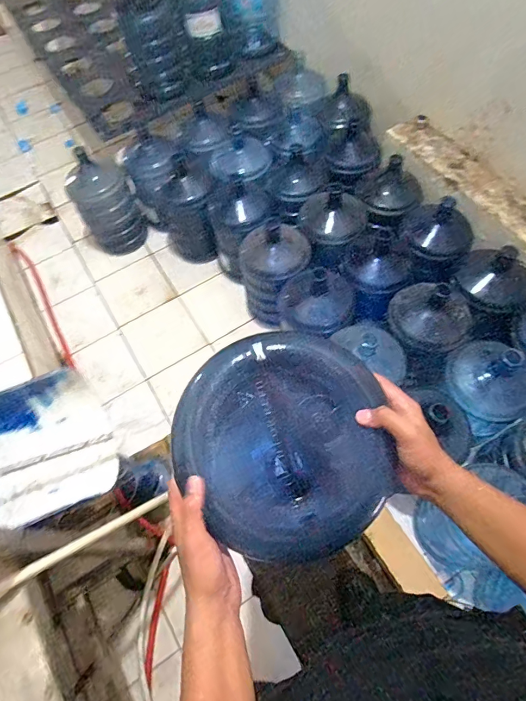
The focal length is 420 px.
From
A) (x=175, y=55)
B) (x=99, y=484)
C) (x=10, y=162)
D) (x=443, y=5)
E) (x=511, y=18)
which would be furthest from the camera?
(x=10, y=162)

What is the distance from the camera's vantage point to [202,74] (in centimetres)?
207.6

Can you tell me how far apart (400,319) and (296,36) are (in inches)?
58.61

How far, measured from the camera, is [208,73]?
207.3 centimetres

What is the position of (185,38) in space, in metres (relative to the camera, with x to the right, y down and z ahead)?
(-0.372, -1.485, 1.979)

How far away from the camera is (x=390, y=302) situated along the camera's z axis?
138.1 centimetres

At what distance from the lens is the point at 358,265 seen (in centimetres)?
147.0

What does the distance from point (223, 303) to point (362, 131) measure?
91.9 cm

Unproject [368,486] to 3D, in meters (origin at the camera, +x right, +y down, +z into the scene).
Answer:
(0.138, 0.178, 0.546)

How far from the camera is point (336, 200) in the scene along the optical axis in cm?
154.6

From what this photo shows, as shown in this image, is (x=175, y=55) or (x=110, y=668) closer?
(x=110, y=668)

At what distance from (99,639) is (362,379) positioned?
120.1cm

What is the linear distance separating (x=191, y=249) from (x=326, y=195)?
25.77 inches

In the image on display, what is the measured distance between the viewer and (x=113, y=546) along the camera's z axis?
1.315 metres

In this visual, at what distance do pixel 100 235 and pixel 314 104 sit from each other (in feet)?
3.657

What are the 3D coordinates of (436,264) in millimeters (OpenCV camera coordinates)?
(608, -300, 1453)

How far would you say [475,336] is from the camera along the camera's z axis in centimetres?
132.6

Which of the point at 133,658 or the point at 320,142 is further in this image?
the point at 320,142

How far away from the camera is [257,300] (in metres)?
1.618

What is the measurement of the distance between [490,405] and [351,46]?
5.158 ft

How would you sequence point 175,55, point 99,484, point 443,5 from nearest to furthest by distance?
point 99,484 → point 443,5 → point 175,55

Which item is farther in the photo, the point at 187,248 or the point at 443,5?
the point at 187,248

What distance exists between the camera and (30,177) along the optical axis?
7.342 feet
